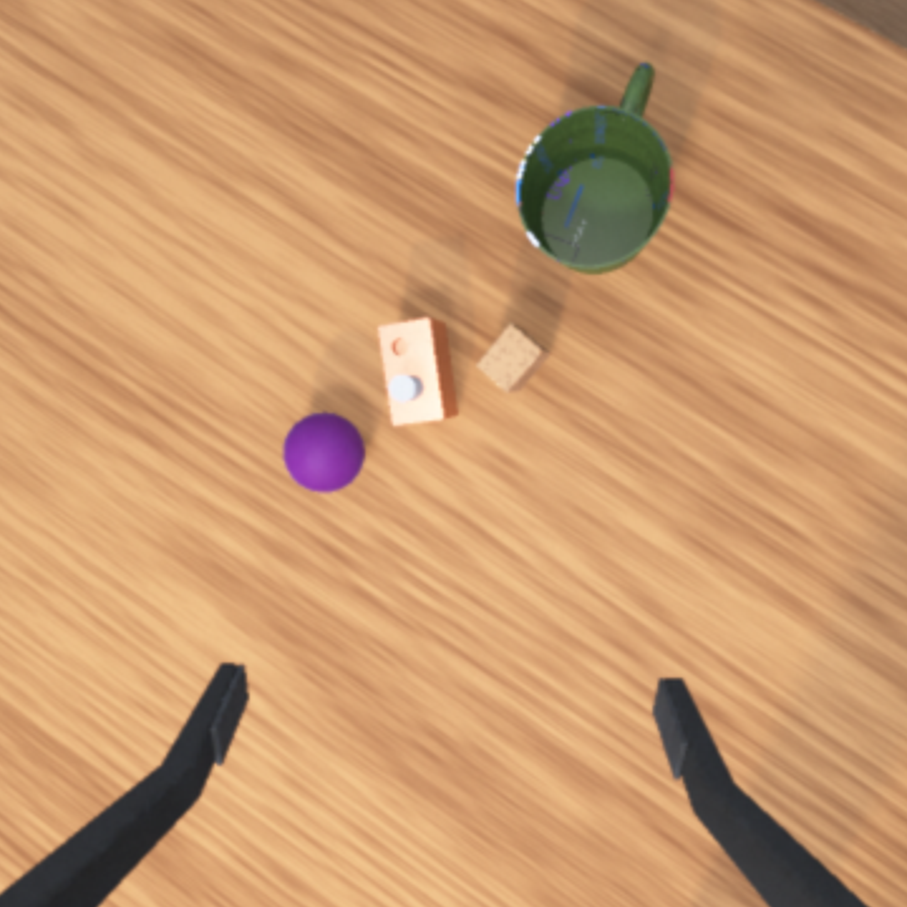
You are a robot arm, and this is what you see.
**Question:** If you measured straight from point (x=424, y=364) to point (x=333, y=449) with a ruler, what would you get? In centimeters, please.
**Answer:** 7.8

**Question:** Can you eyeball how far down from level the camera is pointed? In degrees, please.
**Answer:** 75

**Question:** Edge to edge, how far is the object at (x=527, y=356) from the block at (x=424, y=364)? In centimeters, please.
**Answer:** 2.7

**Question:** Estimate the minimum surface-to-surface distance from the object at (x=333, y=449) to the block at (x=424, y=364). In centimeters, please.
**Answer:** 2.9

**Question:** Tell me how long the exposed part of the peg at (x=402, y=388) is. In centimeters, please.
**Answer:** 1.9

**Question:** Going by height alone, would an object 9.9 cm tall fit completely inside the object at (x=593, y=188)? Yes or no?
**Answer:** no

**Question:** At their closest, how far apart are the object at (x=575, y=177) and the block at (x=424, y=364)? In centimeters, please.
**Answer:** 7.6

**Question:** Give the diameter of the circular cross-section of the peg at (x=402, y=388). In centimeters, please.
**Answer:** 1.5

